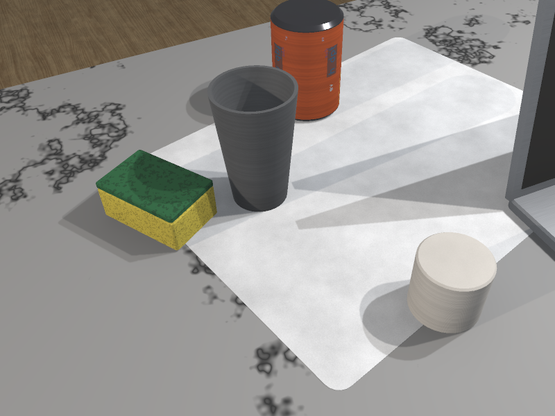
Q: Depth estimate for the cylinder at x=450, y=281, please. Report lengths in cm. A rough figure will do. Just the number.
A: 38
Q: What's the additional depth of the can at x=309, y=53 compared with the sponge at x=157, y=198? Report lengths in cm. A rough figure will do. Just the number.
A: 8
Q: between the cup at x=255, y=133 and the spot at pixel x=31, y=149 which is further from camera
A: spot at pixel x=31, y=149
